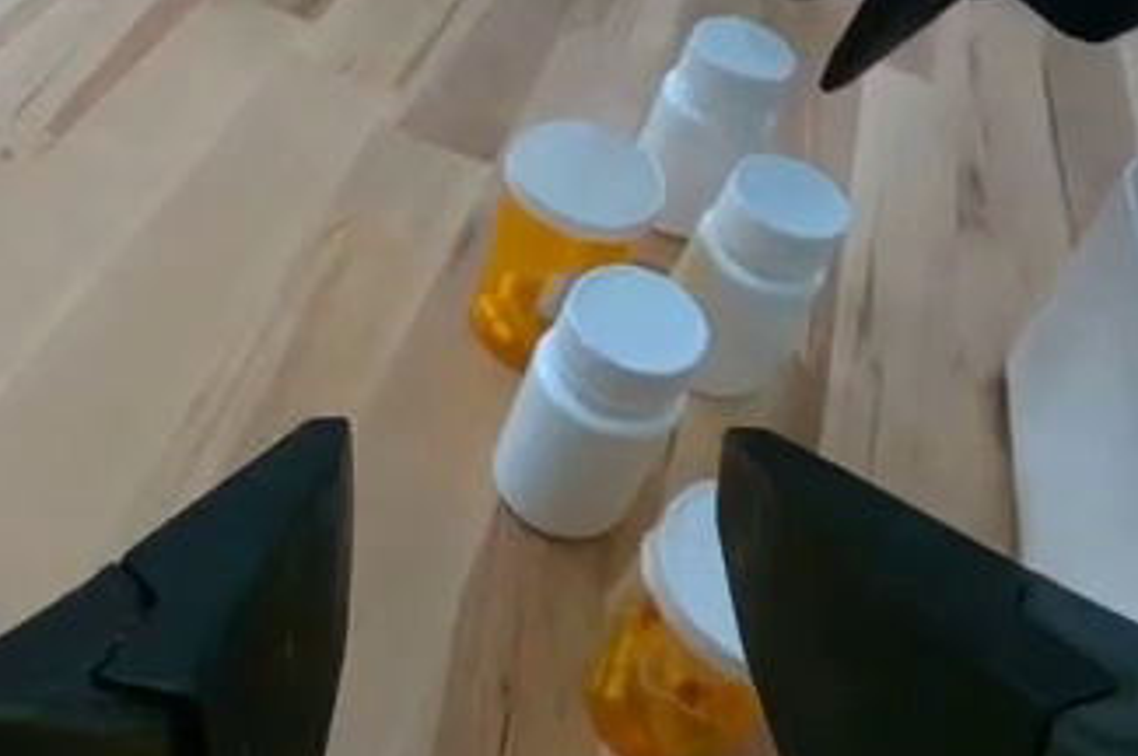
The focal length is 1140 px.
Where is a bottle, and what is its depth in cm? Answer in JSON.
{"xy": [600, 400], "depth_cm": 27.5}
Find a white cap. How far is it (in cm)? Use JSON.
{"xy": [586, 180], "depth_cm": 31.8}
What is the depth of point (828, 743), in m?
0.083
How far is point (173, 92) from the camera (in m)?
0.408
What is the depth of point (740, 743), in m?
0.277
